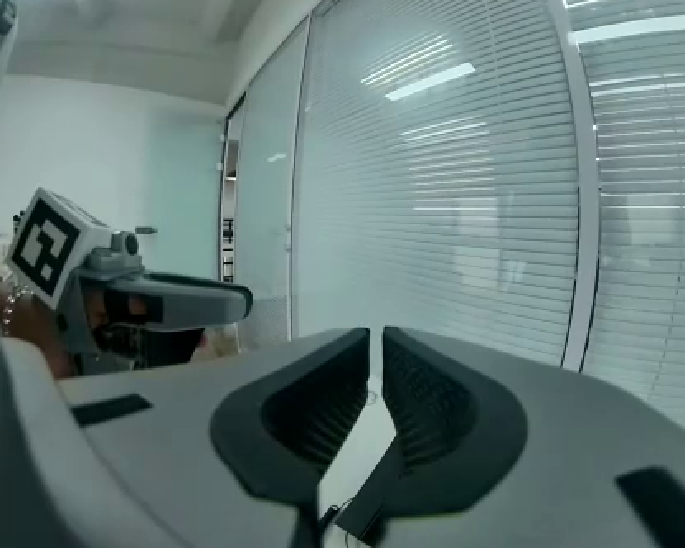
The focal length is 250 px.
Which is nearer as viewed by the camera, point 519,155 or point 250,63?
point 519,155

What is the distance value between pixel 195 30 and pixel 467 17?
356.1cm

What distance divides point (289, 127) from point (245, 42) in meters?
2.120

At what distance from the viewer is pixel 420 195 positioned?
599 millimetres

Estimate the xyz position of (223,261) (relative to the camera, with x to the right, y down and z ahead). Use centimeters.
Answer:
(-131.1, -9.7, 271.4)

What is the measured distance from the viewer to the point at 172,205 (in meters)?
2.429

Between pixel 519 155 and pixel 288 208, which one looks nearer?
pixel 519 155

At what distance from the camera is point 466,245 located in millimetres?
524

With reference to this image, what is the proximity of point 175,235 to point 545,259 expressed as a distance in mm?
3075

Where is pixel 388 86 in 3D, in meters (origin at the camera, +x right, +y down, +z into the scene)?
(0.127, -0.565, 0.608)

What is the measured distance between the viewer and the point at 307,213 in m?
1.041

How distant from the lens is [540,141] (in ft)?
1.121

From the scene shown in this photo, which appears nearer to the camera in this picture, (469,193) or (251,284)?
(469,193)

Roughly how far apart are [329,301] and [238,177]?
1459 millimetres

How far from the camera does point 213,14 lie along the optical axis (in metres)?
1.695

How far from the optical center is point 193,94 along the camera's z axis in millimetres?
2260

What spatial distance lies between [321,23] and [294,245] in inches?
44.33

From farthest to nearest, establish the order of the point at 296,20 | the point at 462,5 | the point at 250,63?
the point at 250,63
the point at 296,20
the point at 462,5

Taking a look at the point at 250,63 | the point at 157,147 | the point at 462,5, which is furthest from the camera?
the point at 157,147

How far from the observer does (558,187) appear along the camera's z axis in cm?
34.0

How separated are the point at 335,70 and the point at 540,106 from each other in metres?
0.820

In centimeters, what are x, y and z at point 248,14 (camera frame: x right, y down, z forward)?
(-125.5, -284.4, 184.9)

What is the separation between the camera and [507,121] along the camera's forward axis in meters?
0.381
